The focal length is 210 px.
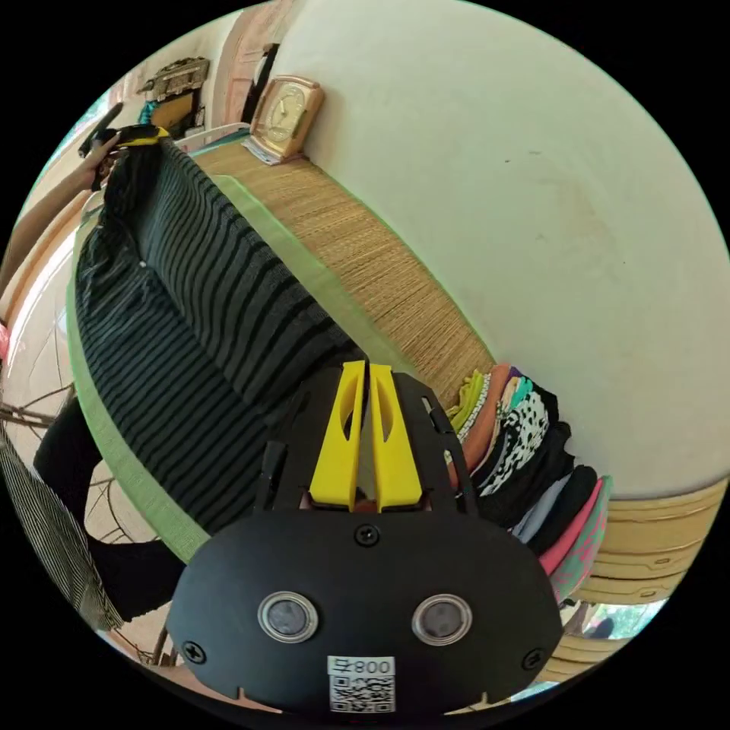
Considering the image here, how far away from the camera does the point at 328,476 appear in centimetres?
6.4

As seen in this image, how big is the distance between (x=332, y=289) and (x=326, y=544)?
0.464 m

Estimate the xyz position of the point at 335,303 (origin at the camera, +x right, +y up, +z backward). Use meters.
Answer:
(-0.070, 0.145, -0.441)

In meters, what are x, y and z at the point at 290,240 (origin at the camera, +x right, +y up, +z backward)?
(-0.184, 0.306, -0.430)

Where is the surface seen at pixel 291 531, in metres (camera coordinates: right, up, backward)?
(-0.020, -0.041, -0.043)

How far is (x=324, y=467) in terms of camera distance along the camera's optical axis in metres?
0.066

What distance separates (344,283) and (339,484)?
1.510ft

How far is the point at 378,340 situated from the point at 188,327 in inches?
16.03

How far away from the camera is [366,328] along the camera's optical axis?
45.6cm

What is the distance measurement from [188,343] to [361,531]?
1.524ft

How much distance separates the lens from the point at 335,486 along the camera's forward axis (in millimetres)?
61

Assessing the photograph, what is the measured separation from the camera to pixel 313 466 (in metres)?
0.066

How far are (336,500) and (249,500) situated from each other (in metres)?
0.388

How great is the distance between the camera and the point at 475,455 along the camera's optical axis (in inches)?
15.02

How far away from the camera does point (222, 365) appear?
0.344 meters

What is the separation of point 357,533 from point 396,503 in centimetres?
1.8

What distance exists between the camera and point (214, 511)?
285 millimetres

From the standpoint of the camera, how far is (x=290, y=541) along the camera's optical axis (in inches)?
1.62
